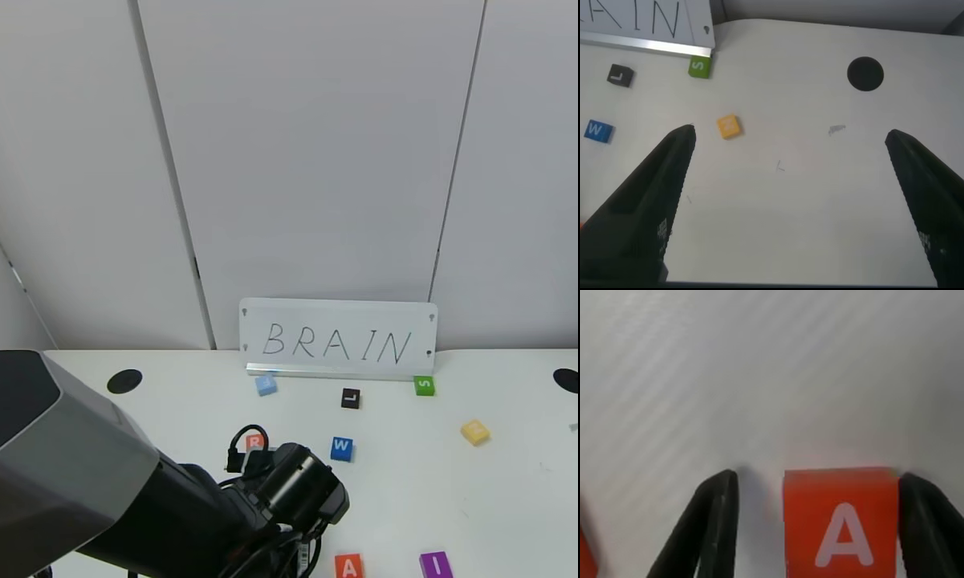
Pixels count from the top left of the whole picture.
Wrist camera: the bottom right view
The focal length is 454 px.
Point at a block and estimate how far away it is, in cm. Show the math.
Pixel: (842, 526)
Endpoints: (785, 527), (897, 527)
Size in the image = 897 − 785 = 112 px
Real size ≈ 2.9 cm
Distance from the camera = focal length × real size / size in the image = 454 × 2.9 / 112 = 11.8 cm
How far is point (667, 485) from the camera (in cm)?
13.1
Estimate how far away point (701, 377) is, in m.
0.12
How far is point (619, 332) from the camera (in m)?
0.12
